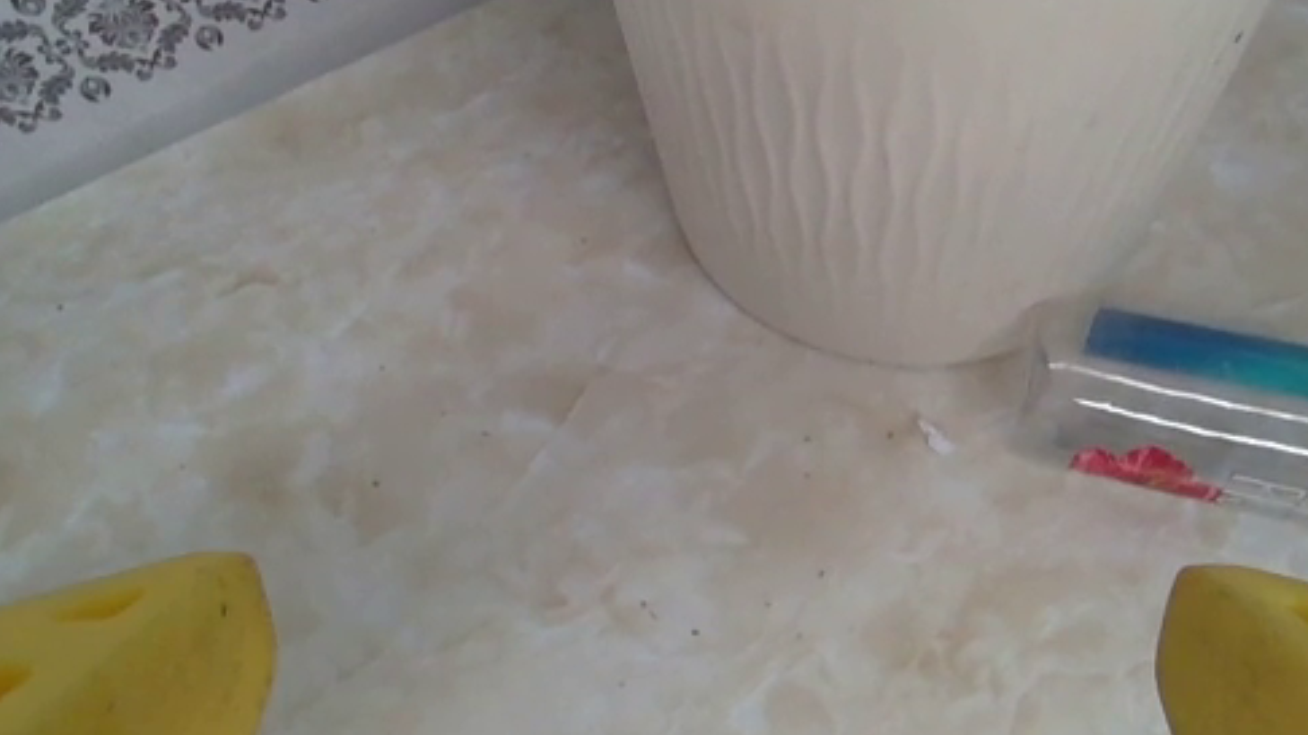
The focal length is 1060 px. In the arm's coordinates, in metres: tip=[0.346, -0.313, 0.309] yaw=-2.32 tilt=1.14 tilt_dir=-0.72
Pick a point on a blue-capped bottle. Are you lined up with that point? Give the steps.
Blue-capped bottle: pixel (1247, 421)
Where the gripper would land if lowered straight down: below the picture
Offset right in the picture ≈ 0.168 m
Offset up in the picture ≈ 0.144 m
Picture right, in the arm's axes = (cos(yaw), sin(yaw)) = (cos(-2.32), sin(-2.32)) = (-0.681, -0.732)
Picture up, in the arm's axes = (-sin(yaw), cos(yaw)) = (0.732, -0.681)
Move = offset right * picture right + offset up * picture up = 0.168 * (-0.681, -0.732) + 0.144 * (0.732, -0.681) = (-0.009, -0.221) m
Goal = tip + move = (0.346, -0.313) + (-0.009, -0.221) = (0.337, -0.534) m
Length of the move = sqrt((-0.009)^2 + (-0.221)^2) = 0.221 m
Lined up (within 0.02 m)? 0.221 >= 0.02, so no
